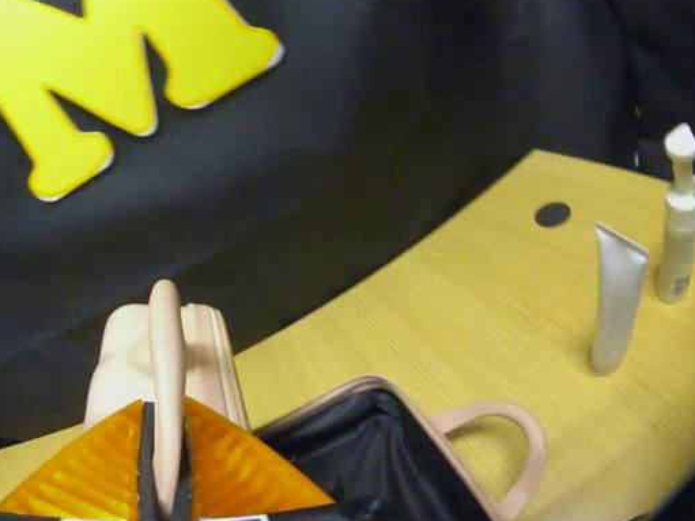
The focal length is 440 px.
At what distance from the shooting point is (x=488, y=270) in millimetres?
547

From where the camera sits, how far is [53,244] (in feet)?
1.333

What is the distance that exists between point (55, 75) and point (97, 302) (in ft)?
1.035

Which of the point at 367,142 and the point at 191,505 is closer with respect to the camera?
the point at 191,505

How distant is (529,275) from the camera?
1.664ft

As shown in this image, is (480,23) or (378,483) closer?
(378,483)

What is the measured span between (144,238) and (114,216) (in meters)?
0.046

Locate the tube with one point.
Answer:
(616, 297)

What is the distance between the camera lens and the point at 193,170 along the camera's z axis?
0.442 metres

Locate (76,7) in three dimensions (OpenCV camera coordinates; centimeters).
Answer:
(-25.8, -30.8, 31.3)

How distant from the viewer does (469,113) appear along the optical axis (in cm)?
58.7

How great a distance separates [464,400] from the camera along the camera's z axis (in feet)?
1.341

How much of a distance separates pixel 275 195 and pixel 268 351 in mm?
240

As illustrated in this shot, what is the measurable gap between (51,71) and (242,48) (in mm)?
215

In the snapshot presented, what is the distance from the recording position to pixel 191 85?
15.88 inches

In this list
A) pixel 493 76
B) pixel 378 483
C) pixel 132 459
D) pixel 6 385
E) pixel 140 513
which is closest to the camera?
pixel 140 513

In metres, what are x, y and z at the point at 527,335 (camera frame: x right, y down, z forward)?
(0.204, 0.092, 0.440)

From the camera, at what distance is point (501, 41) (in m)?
0.562

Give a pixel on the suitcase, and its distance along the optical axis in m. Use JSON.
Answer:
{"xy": [388, 468], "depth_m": 0.347}
